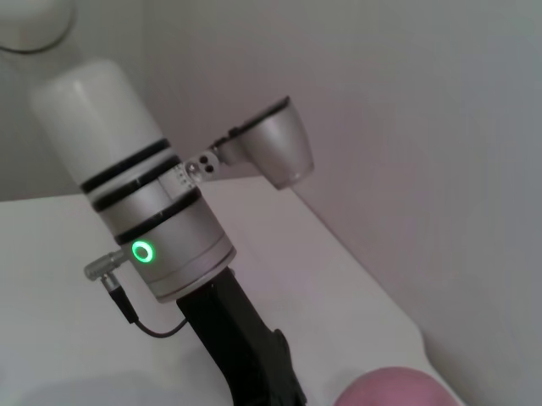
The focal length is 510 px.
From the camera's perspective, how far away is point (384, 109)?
1.963 ft

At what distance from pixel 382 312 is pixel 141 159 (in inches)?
14.72

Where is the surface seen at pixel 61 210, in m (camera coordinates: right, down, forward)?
(-0.282, 0.008, 0.677)

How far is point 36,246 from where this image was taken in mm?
606

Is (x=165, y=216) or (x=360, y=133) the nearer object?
(x=165, y=216)

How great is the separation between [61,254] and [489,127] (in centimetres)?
48.1

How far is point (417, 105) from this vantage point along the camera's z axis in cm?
55.5

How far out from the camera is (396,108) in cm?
58.1

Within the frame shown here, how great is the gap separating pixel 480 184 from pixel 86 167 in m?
0.372

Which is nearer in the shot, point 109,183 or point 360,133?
point 109,183

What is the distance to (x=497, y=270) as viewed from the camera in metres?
0.511

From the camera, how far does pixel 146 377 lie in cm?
46.6

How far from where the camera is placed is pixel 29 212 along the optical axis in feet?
2.170

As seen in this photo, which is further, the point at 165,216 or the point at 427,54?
the point at 427,54

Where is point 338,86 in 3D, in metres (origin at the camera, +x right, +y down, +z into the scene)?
(0.079, -0.152, 0.661)

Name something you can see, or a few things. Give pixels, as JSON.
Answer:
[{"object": "pink curve", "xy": [393, 389]}]

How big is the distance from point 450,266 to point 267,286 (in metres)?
0.204

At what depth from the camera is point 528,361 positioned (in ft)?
1.624
